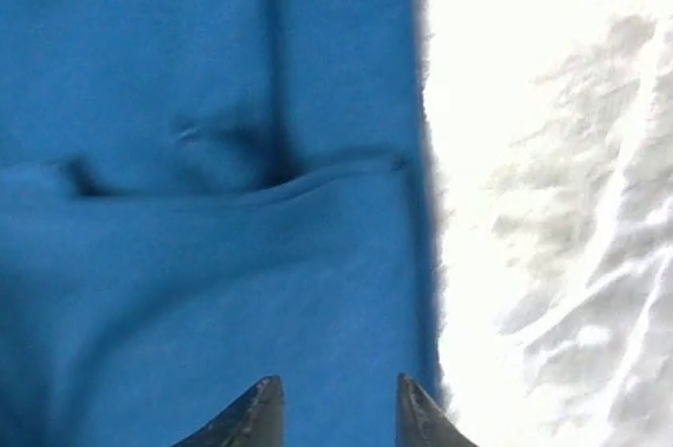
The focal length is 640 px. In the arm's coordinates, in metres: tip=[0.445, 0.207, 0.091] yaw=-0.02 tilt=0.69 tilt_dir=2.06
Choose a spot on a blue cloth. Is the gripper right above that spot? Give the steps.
Blue cloth: pixel (173, 209)
Spot straight below the gripper: (424, 316)
Offset right in the picture ≈ -0.091 m
Offset up in the picture ≈ 0.033 m
Picture right, in the arm's axes = (cos(yaw), sin(yaw)) = (cos(-0.02), sin(-0.02)) = (1.000, -0.020)
Picture up, in the arm's axes = (-sin(yaw), cos(yaw)) = (0.020, 1.000)
Move = offset right · picture right + offset up · picture up = -0.091 · (1.000, -0.020) + 0.033 · (0.020, 1.000) = (-0.090, 0.035) m
Target = tip + move = (0.445, 0.207) + (-0.090, 0.035) = (0.355, 0.242) m
Distance to move = √((-0.090)² + 0.035²) = 0.097 m
Lined up (within 0.02 m)? 0.097 ≥ 0.02, so no
